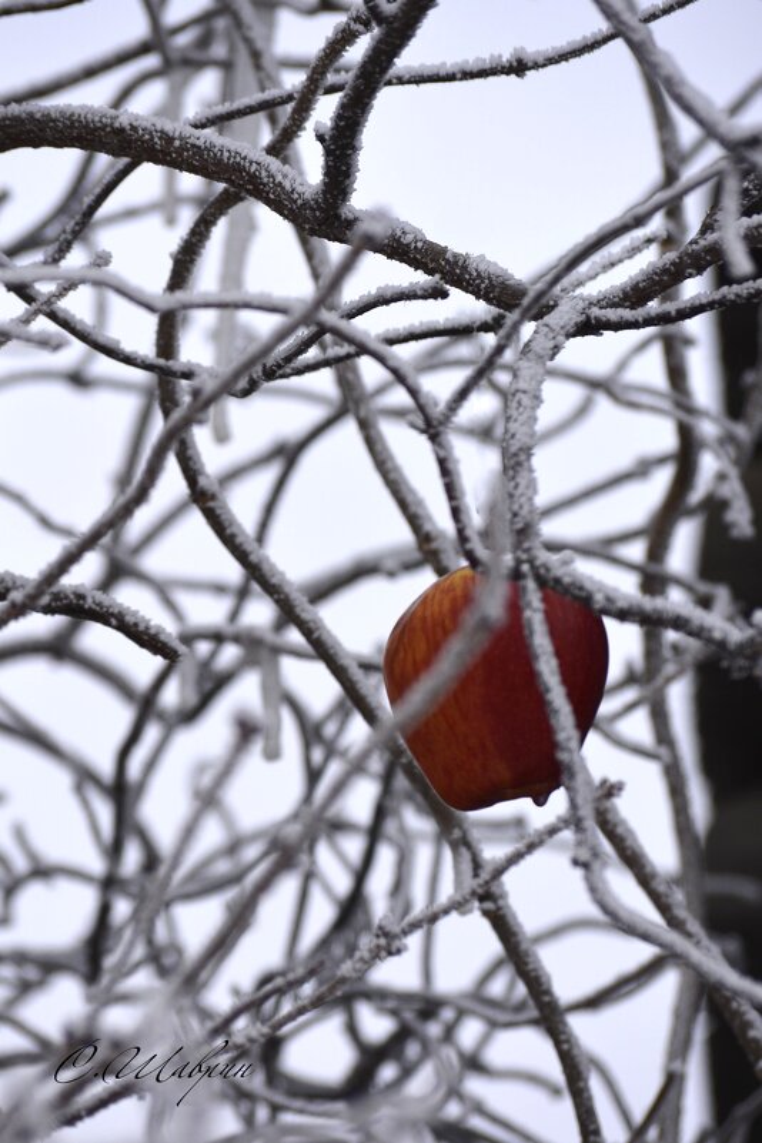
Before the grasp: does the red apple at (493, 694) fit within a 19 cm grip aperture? yep
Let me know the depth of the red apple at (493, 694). Roughly 0.632 m.
